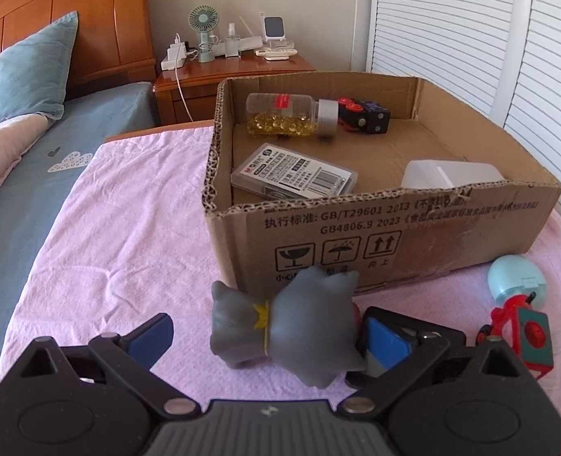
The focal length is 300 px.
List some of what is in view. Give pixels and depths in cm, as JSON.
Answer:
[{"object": "flat plastic case", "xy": [293, 174], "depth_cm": 23.3}, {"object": "dark toy block", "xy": [366, 115], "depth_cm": 31.1}, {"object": "nightstand", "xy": [231, 67], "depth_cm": 81.9}, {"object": "white container", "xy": [448, 174], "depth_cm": 18.8}, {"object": "cardboard box", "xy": [395, 231], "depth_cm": 15.2}, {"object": "grey cat-like figurine", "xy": [289, 321], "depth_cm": 13.3}]

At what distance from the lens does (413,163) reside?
0.201 meters

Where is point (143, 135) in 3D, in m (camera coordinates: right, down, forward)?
(-0.180, -0.124, 0.361)

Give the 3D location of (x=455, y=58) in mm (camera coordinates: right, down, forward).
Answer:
(471, -460, 628)

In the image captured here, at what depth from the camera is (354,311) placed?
14.3cm

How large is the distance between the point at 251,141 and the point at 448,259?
0.722 ft

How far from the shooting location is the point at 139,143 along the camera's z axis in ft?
1.125

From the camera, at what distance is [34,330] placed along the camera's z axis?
0.159 meters

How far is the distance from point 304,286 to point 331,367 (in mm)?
41

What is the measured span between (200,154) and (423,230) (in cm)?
24.2

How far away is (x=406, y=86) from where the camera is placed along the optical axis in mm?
339

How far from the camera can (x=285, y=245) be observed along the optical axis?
14.6 cm

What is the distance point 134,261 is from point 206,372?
0.104 meters

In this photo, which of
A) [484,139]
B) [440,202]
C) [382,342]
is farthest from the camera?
[484,139]

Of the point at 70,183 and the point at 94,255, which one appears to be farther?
the point at 70,183

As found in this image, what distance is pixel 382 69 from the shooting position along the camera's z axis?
1.038m

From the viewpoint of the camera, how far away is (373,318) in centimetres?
13.2

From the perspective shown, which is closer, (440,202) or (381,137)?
(440,202)
